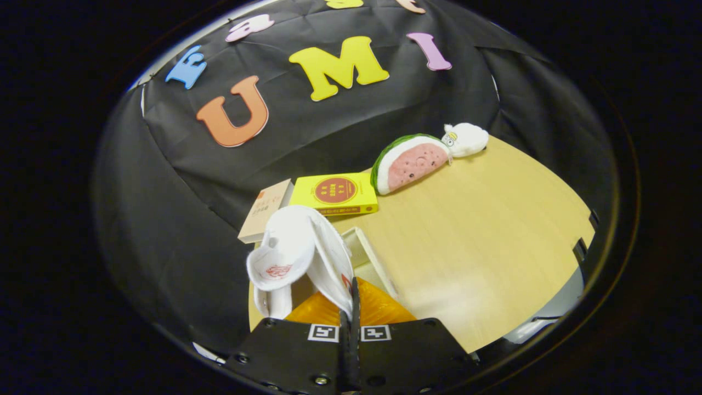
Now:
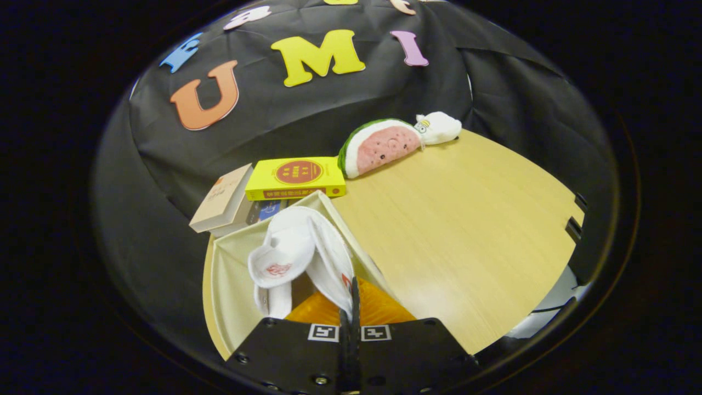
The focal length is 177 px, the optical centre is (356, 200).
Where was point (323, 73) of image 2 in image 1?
[349, 85]
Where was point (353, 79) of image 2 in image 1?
[378, 88]
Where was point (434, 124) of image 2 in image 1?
[460, 138]
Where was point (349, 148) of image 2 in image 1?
[380, 169]
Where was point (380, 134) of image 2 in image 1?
[409, 153]
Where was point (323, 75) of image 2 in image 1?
[349, 87]
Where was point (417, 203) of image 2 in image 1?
[440, 221]
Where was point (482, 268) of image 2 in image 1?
[483, 285]
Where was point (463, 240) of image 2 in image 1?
[472, 259]
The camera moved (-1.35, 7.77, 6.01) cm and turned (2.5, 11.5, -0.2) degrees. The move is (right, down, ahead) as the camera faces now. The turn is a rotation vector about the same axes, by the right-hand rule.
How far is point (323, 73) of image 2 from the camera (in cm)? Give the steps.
Match in image 1: (349, 85)
Lens distortion: too large to triangulate
Depth by eye ~ 52.4 cm
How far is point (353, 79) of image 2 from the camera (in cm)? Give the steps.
Match in image 1: (378, 88)
Lens distortion: too large to triangulate
Depth by eye ~ 58.0 cm
